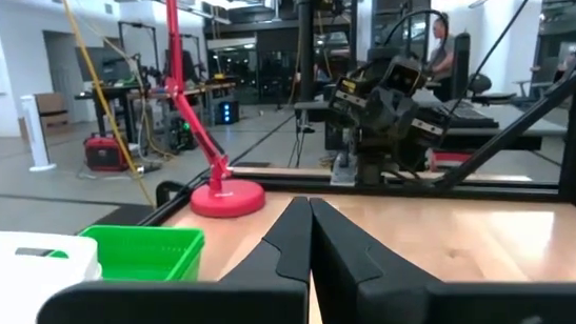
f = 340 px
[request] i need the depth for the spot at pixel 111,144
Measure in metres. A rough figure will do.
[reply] 3.8
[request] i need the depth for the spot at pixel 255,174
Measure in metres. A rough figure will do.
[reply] 0.8
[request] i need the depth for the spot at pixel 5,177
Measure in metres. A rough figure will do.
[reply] 3.7
